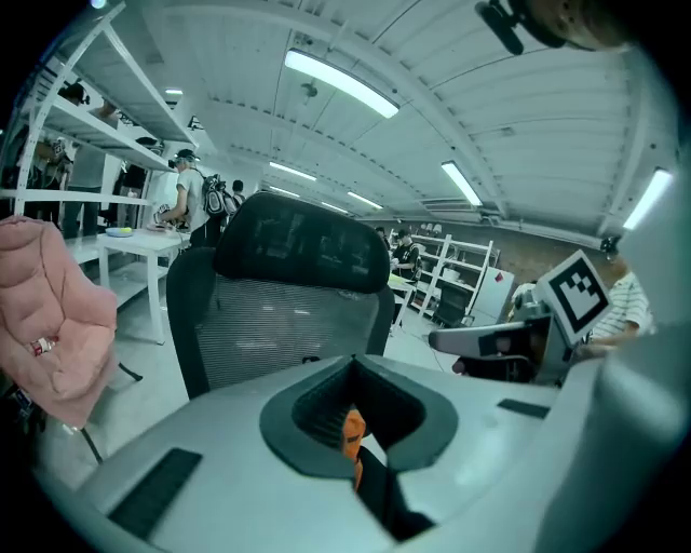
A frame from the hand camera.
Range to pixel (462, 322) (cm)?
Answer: Estimated at 222.5 cm.
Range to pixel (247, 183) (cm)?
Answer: Estimated at 428.4 cm.
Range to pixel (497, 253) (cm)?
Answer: Estimated at 281.9 cm.
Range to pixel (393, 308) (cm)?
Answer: Estimated at 47.5 cm.
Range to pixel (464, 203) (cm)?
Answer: Estimated at 302.2 cm.
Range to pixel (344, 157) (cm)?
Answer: Estimated at 285.2 cm.
